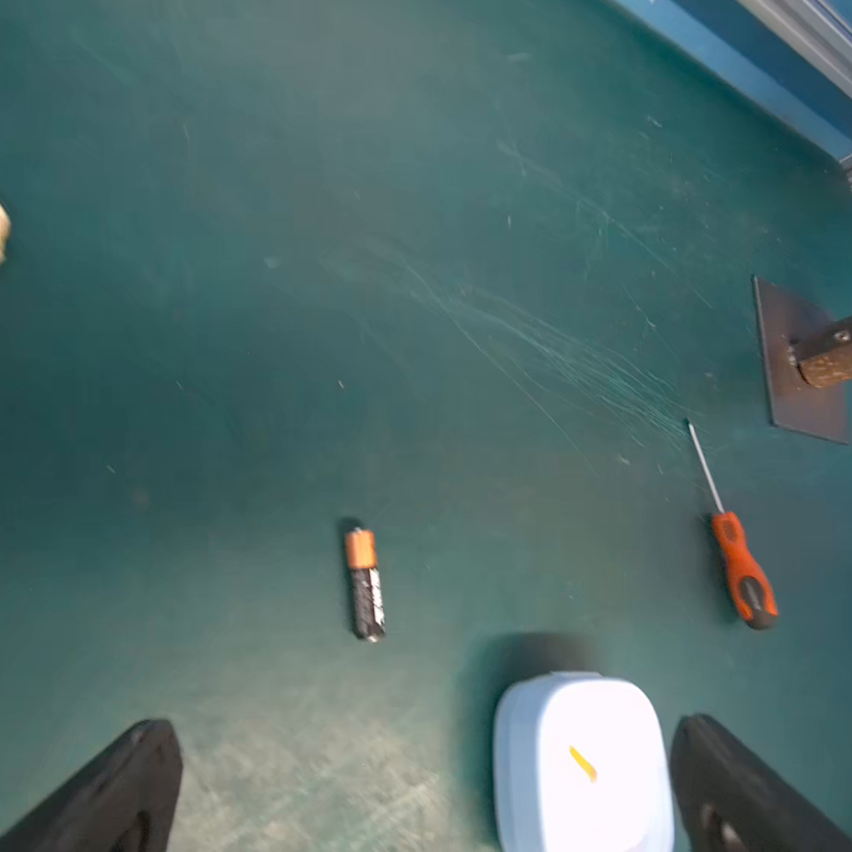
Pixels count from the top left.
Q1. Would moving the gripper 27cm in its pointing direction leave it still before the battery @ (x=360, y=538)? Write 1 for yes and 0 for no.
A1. 0

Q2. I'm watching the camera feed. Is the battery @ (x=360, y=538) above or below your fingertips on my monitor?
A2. above

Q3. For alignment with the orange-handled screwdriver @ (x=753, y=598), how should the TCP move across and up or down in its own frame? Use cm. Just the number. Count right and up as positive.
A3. 23.6, -17.8

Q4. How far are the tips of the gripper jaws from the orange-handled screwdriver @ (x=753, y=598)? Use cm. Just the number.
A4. 36.6

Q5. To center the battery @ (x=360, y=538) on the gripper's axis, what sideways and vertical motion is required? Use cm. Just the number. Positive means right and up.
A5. -3.3, -6.4

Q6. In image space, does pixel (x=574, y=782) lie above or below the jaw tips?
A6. below

